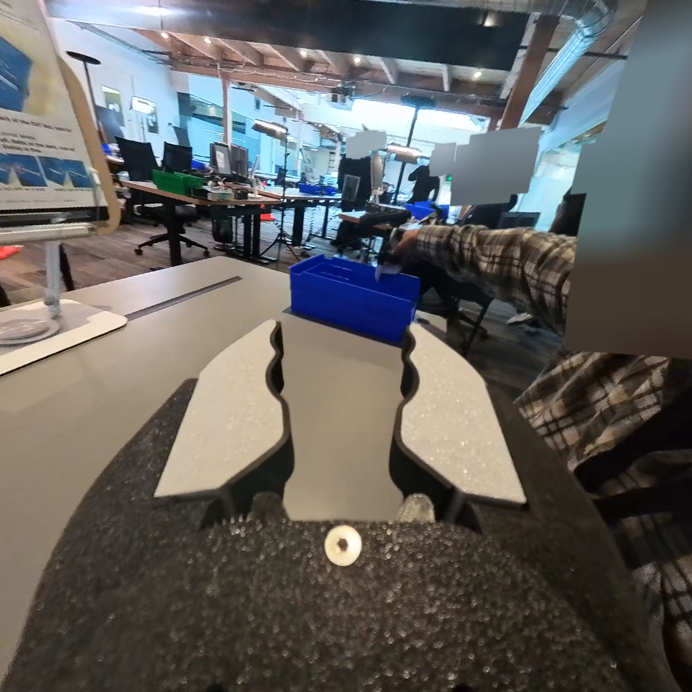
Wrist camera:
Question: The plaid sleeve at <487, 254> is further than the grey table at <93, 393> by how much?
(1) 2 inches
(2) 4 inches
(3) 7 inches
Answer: 3

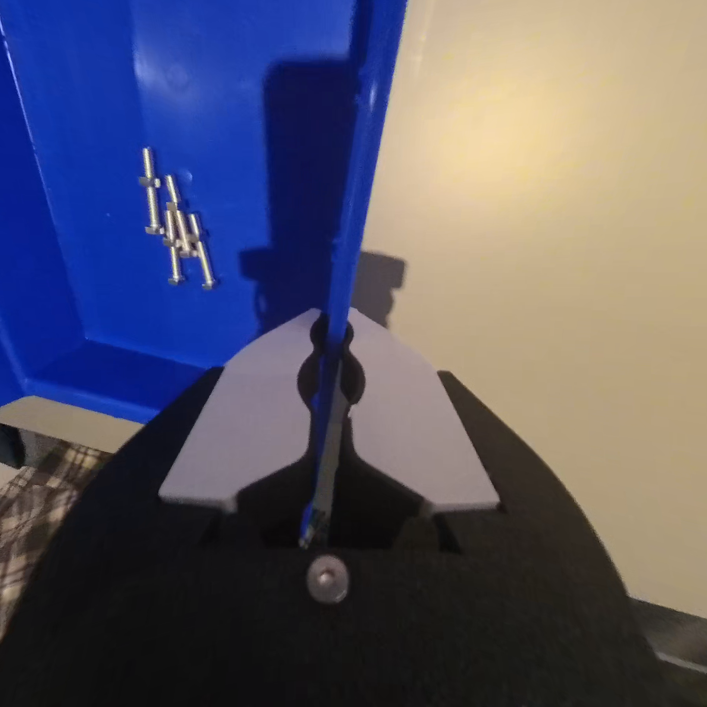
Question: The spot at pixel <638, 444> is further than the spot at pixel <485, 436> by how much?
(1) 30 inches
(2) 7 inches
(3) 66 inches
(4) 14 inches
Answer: 2

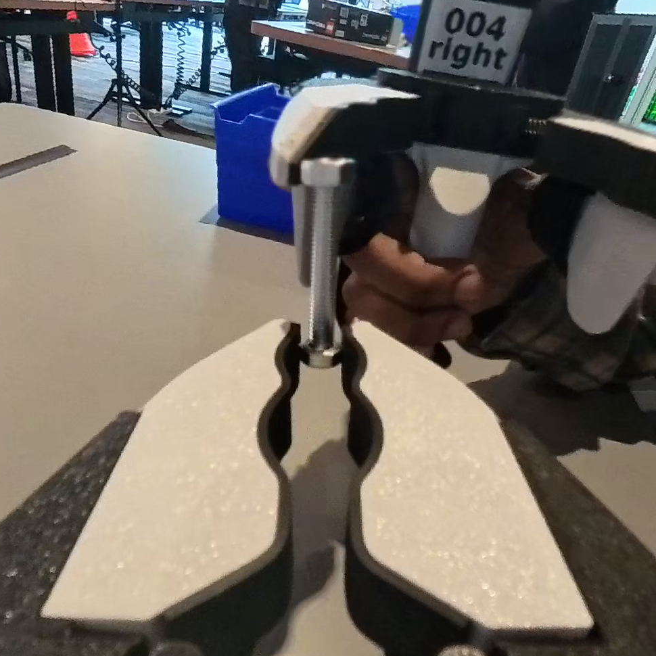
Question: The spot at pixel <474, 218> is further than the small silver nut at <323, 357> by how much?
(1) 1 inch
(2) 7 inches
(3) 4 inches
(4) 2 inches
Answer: 3

